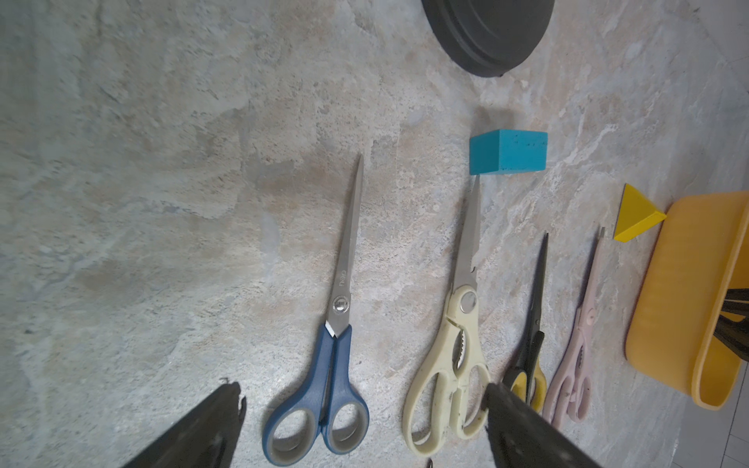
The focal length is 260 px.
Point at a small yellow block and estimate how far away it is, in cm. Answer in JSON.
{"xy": [641, 215], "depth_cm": 27.6}
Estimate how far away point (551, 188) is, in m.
0.233
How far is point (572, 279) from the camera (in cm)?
26.7
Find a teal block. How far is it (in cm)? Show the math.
Location: (505, 151)
Edge pixels: (469, 152), (546, 150)
Size in pixels = sqrt((546 - 469)^2 + (152 - 150)^2) = 77 px
Actual size: about 5.4 cm
Depth = focal length * actual size / size in pixels = 260 * 5.4 / 77 = 18.2 cm
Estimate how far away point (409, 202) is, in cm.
17.2
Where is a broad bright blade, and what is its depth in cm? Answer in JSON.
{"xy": [339, 303], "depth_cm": 15.5}
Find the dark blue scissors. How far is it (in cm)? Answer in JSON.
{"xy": [321, 398], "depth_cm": 15.3}
